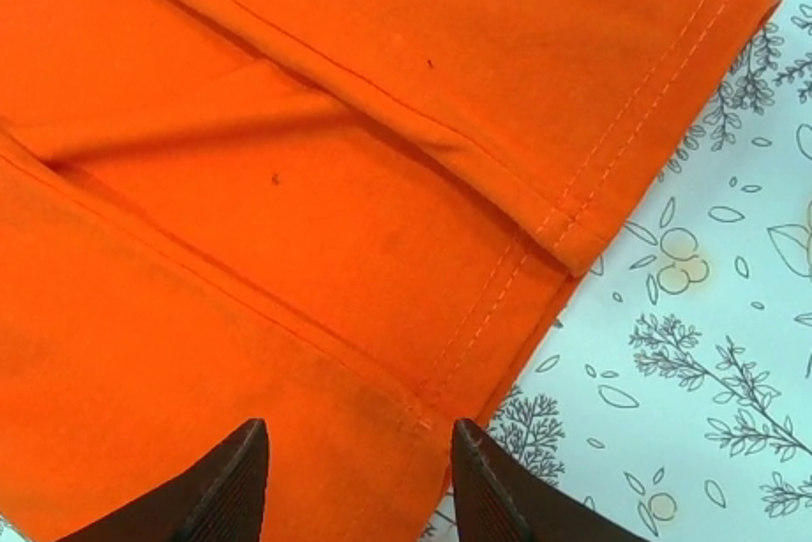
If the floral cloth seen at (738, 417) gets towed away from the middle of the image, which side goes last, right or left?
left
Pulling the floral cloth seen at (738, 417) to centre it in the picture: is the leading edge its right or left side?
left
If the right half of the photo were blacked out, could you still see the part of the orange cloth seen at (154, 180)?
yes
